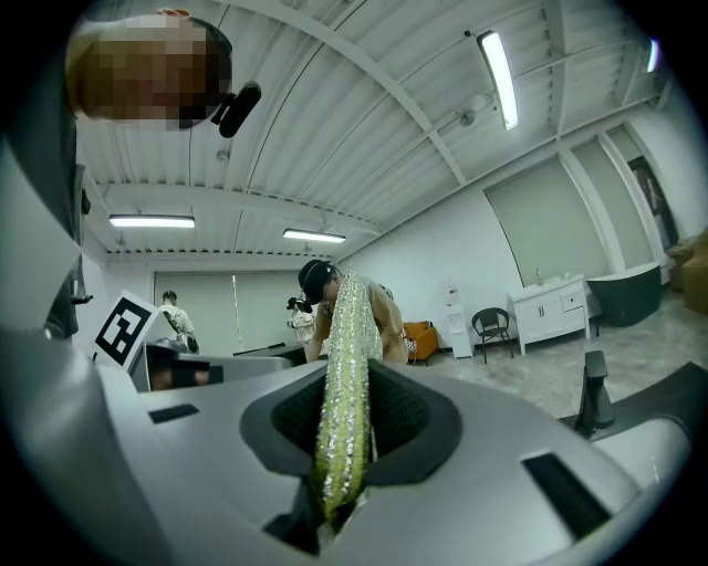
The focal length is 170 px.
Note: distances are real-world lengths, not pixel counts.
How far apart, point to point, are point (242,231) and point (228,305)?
about 5.6 feet
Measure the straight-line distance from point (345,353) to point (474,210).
about 10.9 feet
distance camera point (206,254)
about 8.9 feet
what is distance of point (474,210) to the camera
about 7.8 feet
